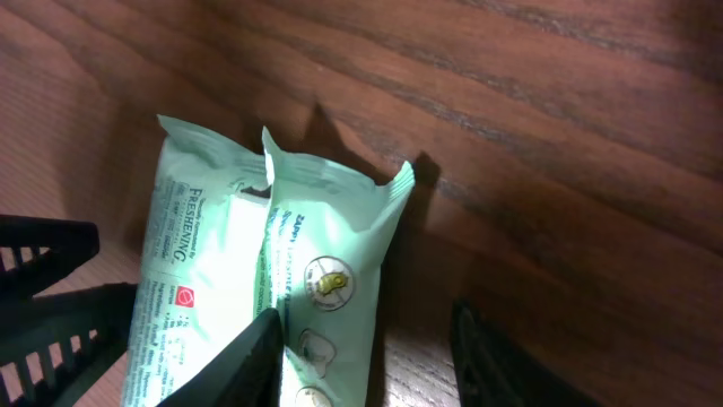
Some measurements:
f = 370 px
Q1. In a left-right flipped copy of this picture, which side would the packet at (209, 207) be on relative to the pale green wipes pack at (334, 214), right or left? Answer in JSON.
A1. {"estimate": "right"}

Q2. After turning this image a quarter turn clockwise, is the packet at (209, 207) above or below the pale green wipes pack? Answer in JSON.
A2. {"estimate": "above"}

